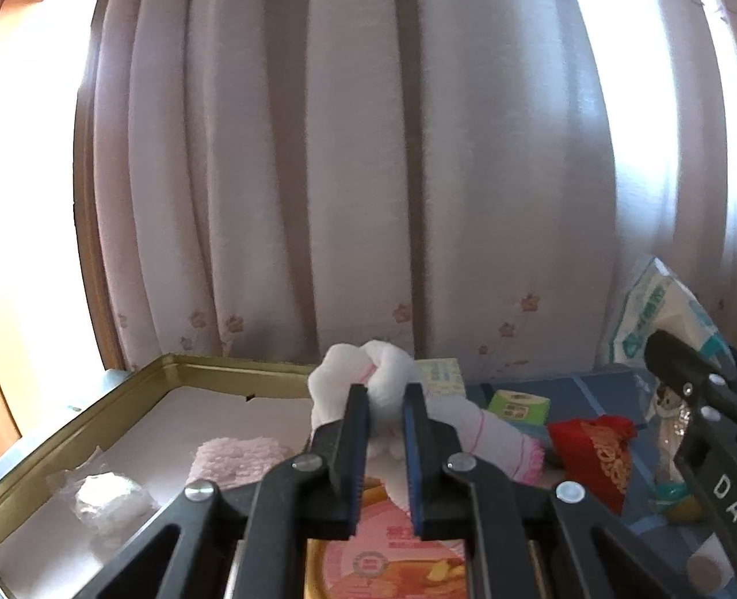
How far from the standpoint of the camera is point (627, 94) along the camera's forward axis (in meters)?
0.240

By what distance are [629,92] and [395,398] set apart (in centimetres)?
37.7

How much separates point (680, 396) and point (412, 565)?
0.125 metres

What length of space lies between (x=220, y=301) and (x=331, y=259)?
0.117 metres

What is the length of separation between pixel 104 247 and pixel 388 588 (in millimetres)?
397

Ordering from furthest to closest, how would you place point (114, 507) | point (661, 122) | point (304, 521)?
point (661, 122)
point (114, 507)
point (304, 521)

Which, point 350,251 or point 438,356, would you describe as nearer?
point 350,251

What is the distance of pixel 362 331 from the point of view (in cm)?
33.7

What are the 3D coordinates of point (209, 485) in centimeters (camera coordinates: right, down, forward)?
(-3.7, 4.2, 6.6)

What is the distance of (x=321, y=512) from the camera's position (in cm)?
6.4

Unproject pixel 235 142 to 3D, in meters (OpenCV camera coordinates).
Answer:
(-0.114, -0.133, 0.262)

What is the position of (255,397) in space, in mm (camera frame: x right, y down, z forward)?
(-108, 92, 313)

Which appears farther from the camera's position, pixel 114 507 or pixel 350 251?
pixel 350 251

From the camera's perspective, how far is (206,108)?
243mm

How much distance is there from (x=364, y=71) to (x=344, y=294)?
7.90 inches

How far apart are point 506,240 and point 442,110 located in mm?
129

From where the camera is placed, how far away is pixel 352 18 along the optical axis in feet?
0.753

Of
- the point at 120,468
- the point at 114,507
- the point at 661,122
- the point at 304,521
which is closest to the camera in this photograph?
the point at 304,521

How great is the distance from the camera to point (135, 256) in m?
0.314

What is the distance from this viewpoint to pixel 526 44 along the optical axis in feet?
0.742

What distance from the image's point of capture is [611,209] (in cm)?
26.9

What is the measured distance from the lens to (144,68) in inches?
9.30

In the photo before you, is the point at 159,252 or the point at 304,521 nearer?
the point at 304,521
